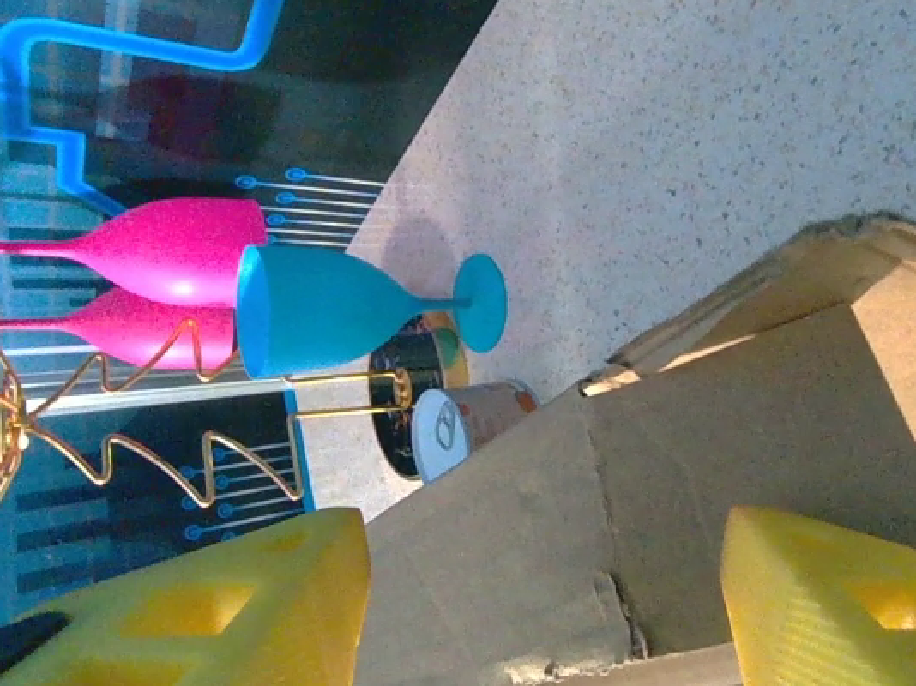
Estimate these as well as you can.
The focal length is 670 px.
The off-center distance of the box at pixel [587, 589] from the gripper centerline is 0.7 centimetres to the right.
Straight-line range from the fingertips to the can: 33.4 centimetres.
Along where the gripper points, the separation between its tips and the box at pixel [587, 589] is 0.6 centimetres.
